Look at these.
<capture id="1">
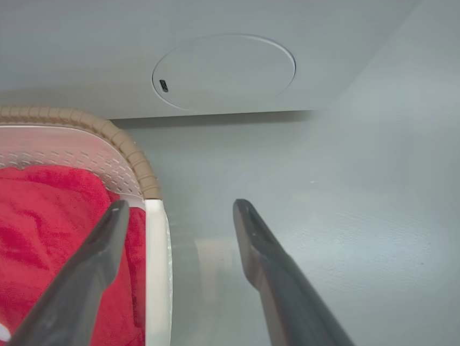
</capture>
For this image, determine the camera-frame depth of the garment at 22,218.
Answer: 16.4 cm
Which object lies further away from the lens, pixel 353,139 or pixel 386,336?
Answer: pixel 353,139
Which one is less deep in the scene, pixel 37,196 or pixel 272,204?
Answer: pixel 37,196
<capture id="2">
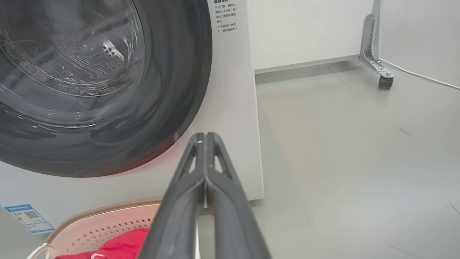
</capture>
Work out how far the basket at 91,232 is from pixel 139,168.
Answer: 17.1 cm
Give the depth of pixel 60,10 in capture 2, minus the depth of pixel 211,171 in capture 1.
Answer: 10.1 cm
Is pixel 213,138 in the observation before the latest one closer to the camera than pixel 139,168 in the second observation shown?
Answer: yes
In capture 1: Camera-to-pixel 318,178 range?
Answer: 27.2 cm
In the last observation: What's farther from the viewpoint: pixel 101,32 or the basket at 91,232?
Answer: the basket at 91,232
